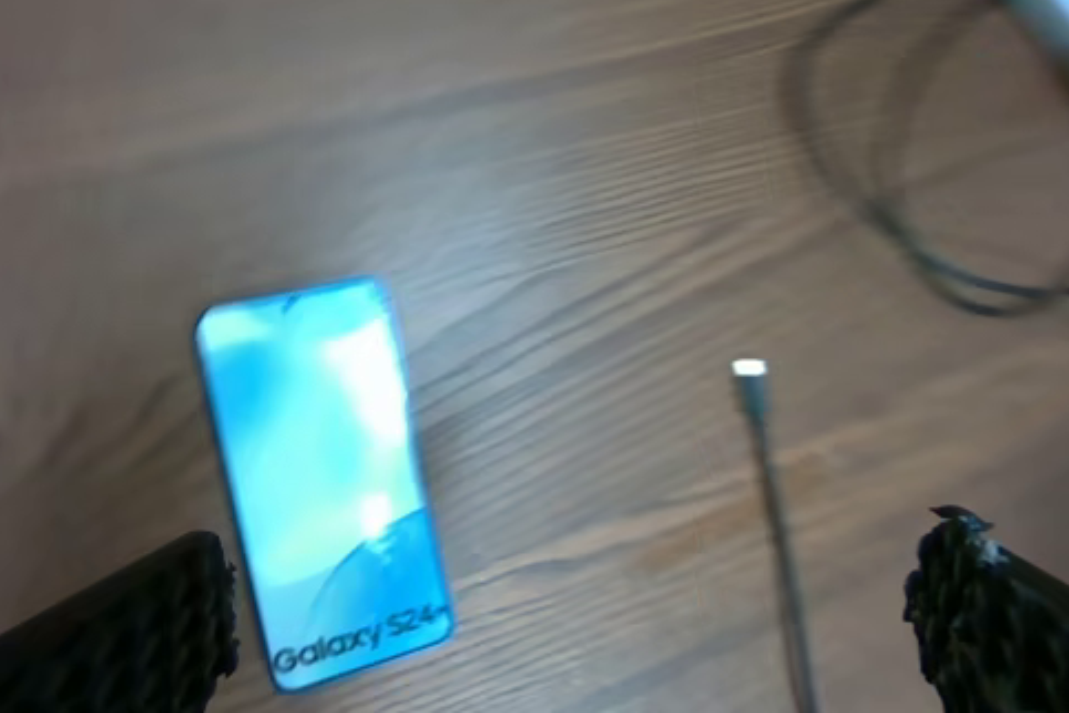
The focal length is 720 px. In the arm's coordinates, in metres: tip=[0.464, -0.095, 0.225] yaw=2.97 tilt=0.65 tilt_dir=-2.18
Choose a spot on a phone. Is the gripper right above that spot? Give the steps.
Phone: pixel (297, 348)
Going straight down, the gripper lands at: (390, 453)
Offset right in the image ≈ -0.039 m
Offset up in the image ≈ 0.043 m
Image right, in the arm's axes = (cos(yaw), sin(yaw)) = (cos(2.97), sin(2.97)) = (-0.985, 0.171)
Image up, in the arm's axes = (-sin(yaw), cos(yaw)) = (-0.171, -0.985)
Move = offset right × image right + offset up × image up = -0.039 × (-0.985, 0.171) + 0.043 × (-0.171, -0.985) = (0.031, -0.049) m
Target = tip + move = (0.464, -0.095) + (0.031, -0.049) = (0.495, -0.144) m
Distance to move = √(0.031² + (-0.049)²) = 0.058 m
Lined up (within 0.02 m)? 0.058 ≥ 0.02, so no
